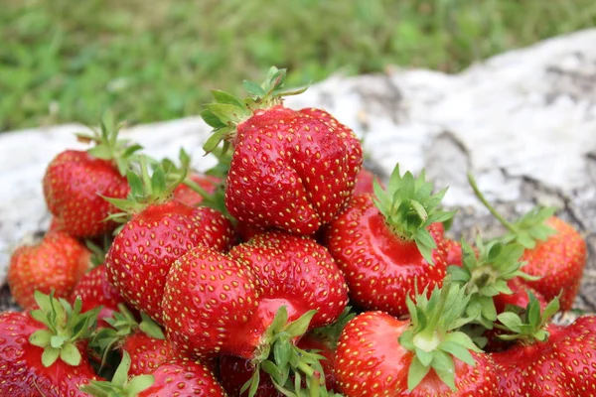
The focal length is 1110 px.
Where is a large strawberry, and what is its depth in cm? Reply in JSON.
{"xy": [283, 159], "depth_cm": 33.0}
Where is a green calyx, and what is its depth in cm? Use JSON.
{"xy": [438, 334], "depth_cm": 31.6}
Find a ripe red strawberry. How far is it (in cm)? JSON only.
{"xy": [253, 300], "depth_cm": 31.5}
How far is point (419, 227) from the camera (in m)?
0.34
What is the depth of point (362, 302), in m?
0.34
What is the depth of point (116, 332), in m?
0.35
